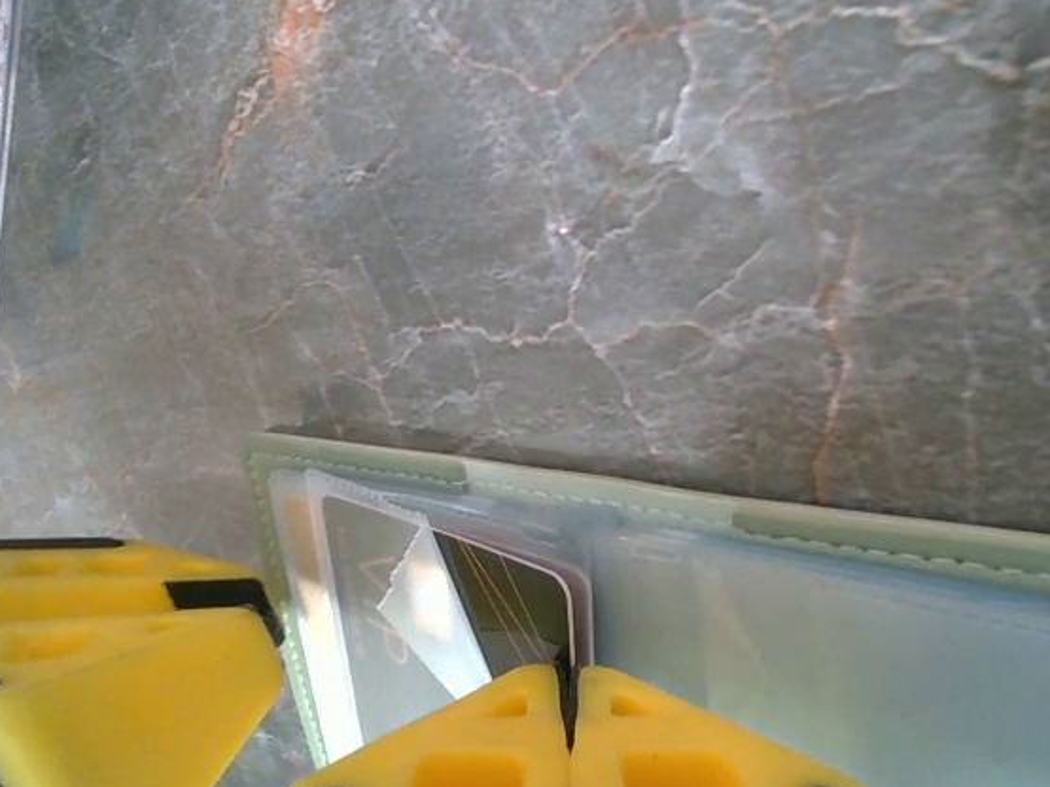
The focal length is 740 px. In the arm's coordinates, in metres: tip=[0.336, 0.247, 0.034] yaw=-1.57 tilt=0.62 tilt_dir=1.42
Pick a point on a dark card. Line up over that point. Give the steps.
Dark card: at (521, 604)
Going straight down, the gripper lands at: (619, 663)
Offset right in the image: about -0.014 m
Offset up in the image: about 0.006 m
Image right, in the arm's axes = (cos(yaw), sin(yaw)) = (cos(-1.57), sin(-1.57)) = (0.001, -1.000)
Image up, in the arm's axes = (-sin(yaw), cos(yaw)) = (1.000, 0.001)
Move = offset right * image right + offset up * image up = -0.014 * (0.001, -1.000) + 0.006 * (1.000, 0.001) = (0.006, 0.014) m
Goal = tip + move = (0.336, 0.247) + (0.006, 0.014) = (0.342, 0.261) m
Length of the move = sqrt(0.006^2 + 0.014^2) = 0.015 m
Lined up before moving (within 0.02 m)? 0.015 < 0.02, so yes
